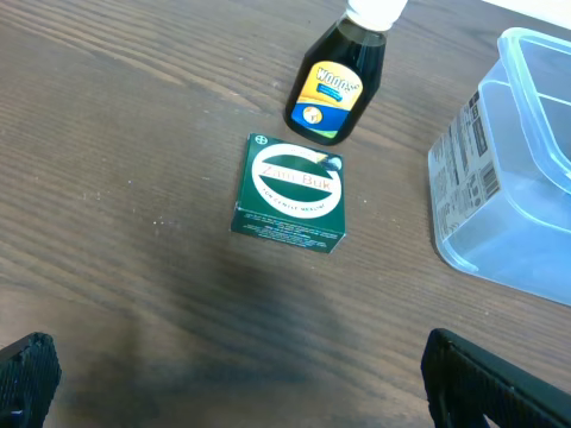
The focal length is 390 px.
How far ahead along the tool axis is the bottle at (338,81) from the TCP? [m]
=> 0.191 m
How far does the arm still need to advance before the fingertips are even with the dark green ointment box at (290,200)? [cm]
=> 13.5 cm
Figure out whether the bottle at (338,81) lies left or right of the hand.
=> right
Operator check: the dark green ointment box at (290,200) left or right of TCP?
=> right
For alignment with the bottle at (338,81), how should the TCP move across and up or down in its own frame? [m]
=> right: 0.069 m / up: 0.040 m
